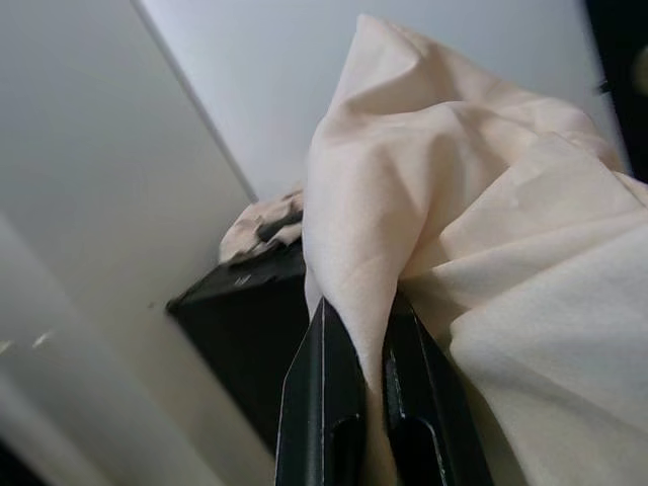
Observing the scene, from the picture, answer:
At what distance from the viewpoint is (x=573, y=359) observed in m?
0.070

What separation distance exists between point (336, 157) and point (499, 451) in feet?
0.257

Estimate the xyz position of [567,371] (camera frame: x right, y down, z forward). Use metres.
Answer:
(0.042, 0.023, 0.071)

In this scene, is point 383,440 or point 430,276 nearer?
point 383,440

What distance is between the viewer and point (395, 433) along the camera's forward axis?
0.066 meters

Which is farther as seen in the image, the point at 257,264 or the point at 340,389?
the point at 257,264

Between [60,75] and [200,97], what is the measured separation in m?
0.311

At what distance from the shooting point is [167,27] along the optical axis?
1013mm

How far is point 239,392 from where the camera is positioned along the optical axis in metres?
0.814

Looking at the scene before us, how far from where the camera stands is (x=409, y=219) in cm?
9.5

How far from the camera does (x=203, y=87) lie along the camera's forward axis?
1.043 metres

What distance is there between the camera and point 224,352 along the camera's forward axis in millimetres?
812

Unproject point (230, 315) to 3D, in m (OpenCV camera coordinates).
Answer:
(-0.182, 0.150, 0.798)

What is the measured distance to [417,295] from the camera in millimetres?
93

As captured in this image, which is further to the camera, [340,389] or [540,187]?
[540,187]

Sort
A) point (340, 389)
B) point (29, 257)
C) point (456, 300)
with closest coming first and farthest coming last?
point (340, 389) < point (456, 300) < point (29, 257)

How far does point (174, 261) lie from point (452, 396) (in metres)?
0.999

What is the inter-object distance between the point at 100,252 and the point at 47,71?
1.255 ft

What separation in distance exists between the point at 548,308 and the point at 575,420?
0.020 m

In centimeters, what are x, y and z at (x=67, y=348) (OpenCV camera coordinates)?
(-52.3, 22.5, 83.2)

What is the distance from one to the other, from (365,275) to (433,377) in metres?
0.022

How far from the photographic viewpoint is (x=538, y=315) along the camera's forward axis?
7.2cm

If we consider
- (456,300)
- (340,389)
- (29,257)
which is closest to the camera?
(340,389)
